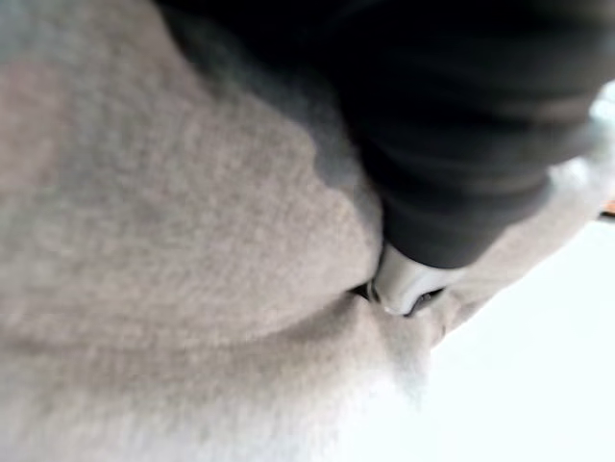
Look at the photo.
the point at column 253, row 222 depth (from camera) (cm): 6.4
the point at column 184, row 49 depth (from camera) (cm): 4.8
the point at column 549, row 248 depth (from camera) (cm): 9.9
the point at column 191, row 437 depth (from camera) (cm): 6.4
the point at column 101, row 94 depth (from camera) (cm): 4.5
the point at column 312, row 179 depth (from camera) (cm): 6.4
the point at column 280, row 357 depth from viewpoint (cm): 7.2
